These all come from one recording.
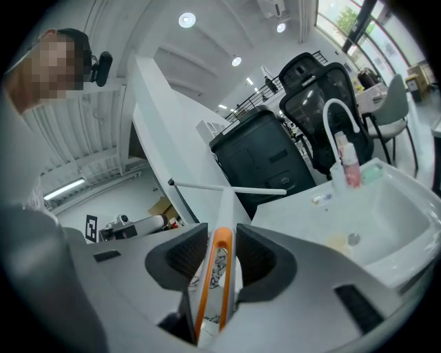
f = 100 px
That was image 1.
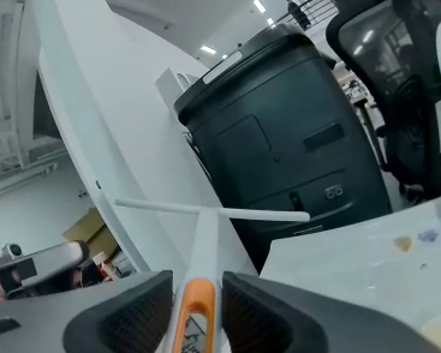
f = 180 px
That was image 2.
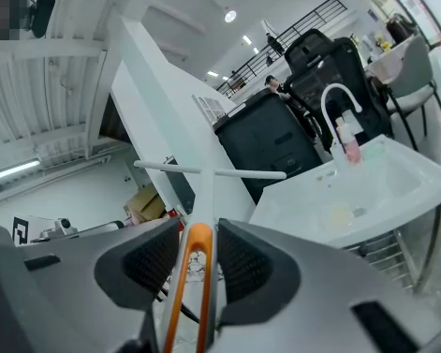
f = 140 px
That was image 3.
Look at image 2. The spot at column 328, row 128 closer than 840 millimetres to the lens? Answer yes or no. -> yes
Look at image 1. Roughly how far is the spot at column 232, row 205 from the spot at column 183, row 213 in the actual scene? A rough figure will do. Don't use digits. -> one thousand three hundred forty-six millimetres
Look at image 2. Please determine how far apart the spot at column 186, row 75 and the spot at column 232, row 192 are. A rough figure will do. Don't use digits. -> one thousand eight hundred eighty-nine millimetres
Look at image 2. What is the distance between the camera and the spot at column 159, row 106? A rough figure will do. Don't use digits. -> five hundred twenty-seven millimetres
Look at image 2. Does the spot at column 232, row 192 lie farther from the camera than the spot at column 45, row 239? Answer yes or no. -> no
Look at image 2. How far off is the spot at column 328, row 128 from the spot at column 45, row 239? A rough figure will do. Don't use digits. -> three thousand nine hundred twenty-six millimetres
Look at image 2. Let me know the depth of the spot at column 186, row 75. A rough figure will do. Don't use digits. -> one thousand nine hundred sixty-seven millimetres
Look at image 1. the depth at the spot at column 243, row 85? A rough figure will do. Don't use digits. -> four thousand four hundred seventy-five millimetres
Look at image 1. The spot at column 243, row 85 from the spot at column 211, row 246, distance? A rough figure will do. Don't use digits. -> six thousand six hundred forty-six millimetres
